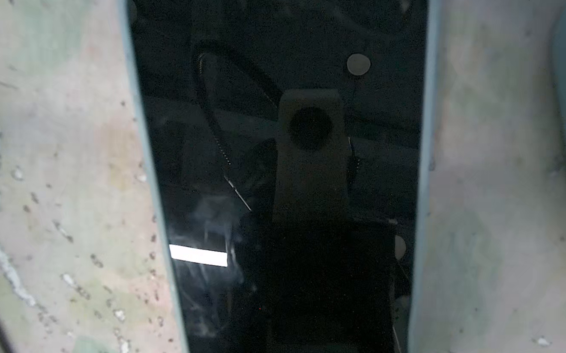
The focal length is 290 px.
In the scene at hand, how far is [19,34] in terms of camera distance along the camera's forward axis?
9.1cm

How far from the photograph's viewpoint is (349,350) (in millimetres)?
88

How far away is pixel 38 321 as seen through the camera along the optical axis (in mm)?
103

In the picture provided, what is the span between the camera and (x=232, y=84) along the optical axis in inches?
3.43

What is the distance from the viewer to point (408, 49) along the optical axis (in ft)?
0.27

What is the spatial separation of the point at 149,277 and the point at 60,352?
4.6 centimetres

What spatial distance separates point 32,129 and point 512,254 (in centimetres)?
15.2

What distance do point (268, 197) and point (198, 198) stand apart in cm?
2.2

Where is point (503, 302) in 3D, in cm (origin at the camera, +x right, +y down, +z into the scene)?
(7.5, 4.0, 8.8)

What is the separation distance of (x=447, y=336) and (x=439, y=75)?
0.08 meters

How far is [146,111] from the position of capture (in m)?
0.09

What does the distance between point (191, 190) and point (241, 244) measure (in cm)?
2.2

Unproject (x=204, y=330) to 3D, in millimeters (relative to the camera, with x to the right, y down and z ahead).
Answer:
(-27, 50, 97)

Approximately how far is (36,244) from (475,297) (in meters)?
0.15

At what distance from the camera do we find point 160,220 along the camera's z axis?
94mm

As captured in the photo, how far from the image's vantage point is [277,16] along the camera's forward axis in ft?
0.28

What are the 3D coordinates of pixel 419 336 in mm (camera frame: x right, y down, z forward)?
(48, 53, 92)

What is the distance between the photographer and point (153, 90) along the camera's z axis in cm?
9.0
